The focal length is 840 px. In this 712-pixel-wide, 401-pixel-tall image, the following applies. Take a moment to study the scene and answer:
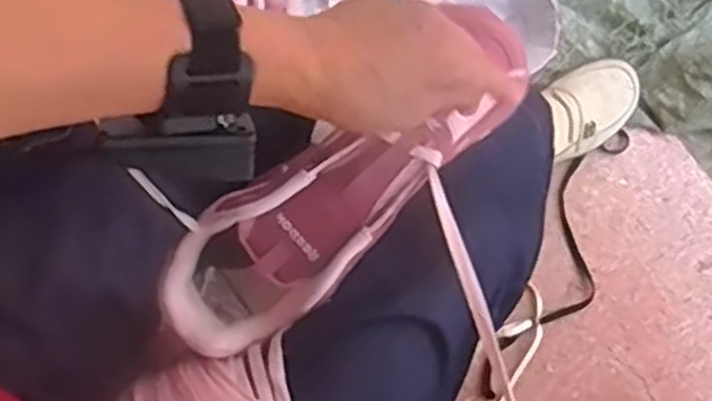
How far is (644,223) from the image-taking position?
953 millimetres

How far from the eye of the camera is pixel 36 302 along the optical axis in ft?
1.504

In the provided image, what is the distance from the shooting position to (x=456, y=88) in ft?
1.350

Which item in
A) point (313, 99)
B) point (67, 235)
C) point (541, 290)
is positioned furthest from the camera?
point (541, 290)

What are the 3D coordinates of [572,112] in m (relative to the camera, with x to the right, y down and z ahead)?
(0.225, -0.091, 0.872)

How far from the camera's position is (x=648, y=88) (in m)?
0.952

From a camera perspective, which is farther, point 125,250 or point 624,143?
point 624,143

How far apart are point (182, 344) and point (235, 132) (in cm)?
17.4

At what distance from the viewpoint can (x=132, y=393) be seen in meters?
0.504

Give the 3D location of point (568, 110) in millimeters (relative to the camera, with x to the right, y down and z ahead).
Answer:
(220, -93, 870)

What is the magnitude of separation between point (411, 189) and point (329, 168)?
0.048 m

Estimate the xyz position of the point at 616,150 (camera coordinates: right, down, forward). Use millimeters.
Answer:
(296, -57, 955)

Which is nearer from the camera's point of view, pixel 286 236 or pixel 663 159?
pixel 286 236

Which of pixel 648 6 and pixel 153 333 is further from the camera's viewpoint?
pixel 648 6

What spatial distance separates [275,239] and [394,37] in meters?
0.142

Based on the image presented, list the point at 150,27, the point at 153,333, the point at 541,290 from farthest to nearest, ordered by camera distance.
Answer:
the point at 541,290 → the point at 153,333 → the point at 150,27

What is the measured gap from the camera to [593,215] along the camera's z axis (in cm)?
94.5

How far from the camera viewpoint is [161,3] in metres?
0.329

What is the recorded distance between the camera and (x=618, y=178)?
3.127 ft

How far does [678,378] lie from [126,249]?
691 mm

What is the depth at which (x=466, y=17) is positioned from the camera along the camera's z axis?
1.609ft

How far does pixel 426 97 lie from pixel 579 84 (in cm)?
53.0

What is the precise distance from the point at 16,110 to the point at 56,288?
16.8 cm
